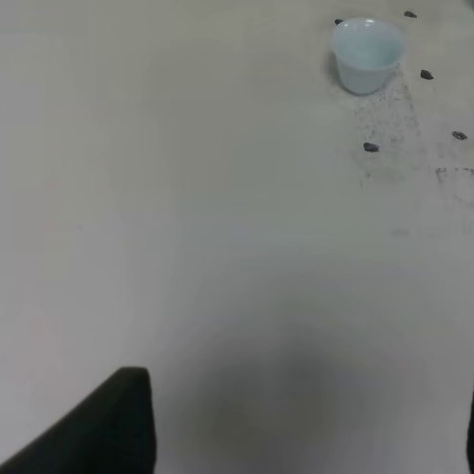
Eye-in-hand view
The gripper's remaining advance to be level with the cup seen at (x=367, y=44) is 392 millimetres.
The cup seen at (x=367, y=44) lies to the gripper's right.
